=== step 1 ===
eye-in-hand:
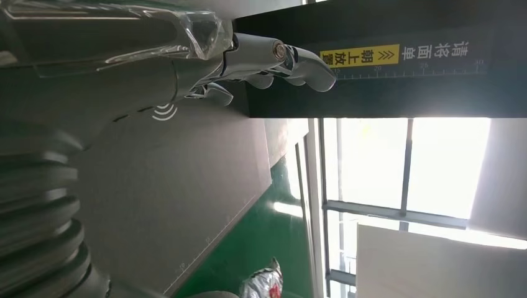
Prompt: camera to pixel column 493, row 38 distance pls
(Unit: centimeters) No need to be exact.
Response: 26

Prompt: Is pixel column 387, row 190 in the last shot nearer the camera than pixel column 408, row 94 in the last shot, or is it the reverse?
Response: pixel column 408, row 94 in the last shot

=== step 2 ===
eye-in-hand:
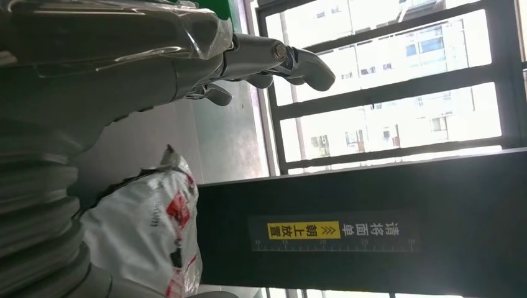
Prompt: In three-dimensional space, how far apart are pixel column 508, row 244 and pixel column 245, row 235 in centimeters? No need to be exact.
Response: 29

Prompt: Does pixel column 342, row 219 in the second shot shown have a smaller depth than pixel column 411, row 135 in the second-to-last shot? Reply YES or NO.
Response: YES

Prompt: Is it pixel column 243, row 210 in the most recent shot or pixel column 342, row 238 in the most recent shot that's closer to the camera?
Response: pixel column 342, row 238 in the most recent shot

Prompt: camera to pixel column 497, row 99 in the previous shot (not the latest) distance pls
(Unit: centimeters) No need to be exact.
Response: 28

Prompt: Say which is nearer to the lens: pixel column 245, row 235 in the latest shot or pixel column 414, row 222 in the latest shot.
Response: pixel column 414, row 222 in the latest shot

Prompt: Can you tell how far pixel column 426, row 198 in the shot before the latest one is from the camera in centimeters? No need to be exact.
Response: 266

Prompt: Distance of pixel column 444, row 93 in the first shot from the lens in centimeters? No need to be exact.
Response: 30

